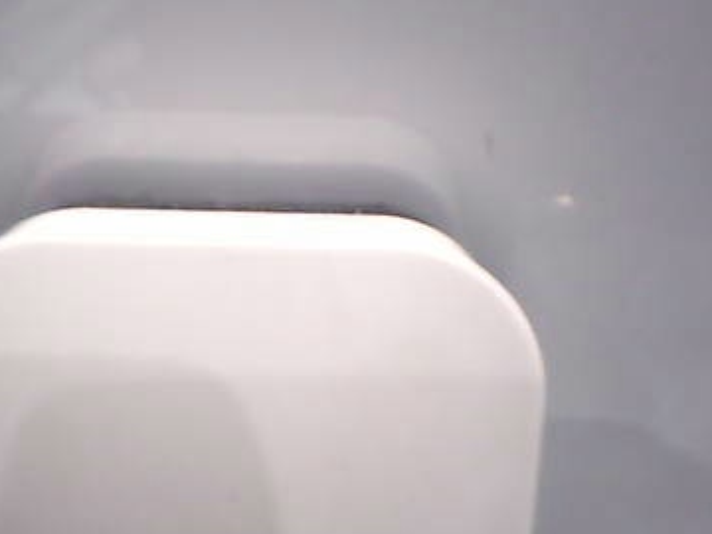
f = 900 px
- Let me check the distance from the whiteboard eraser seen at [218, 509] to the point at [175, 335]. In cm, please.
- In the real scene, the whiteboard eraser seen at [218, 509] and the point at [175, 335] are separated by 1.8 cm, point to point.
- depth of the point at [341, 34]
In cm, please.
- In camera coordinates, the point at [341, 34] has a depth of 10.5 cm.
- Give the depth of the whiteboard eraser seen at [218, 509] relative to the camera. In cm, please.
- The estimated depth of the whiteboard eraser seen at [218, 509] from the camera is 8.7 cm.
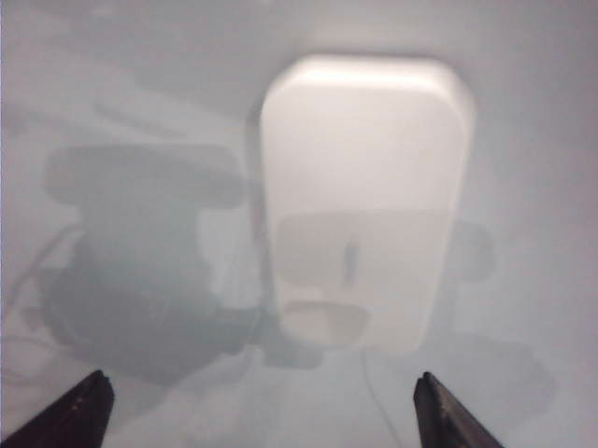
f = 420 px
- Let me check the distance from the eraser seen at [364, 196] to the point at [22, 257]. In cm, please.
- In the real scene, the eraser seen at [364, 196] and the point at [22, 257] are separated by 17.5 cm, point to point.
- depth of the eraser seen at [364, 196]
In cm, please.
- In camera coordinates, the eraser seen at [364, 196] has a depth of 14.6 cm.
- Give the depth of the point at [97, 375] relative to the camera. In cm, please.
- The estimated depth of the point at [97, 375] from the camera is 9.2 cm.
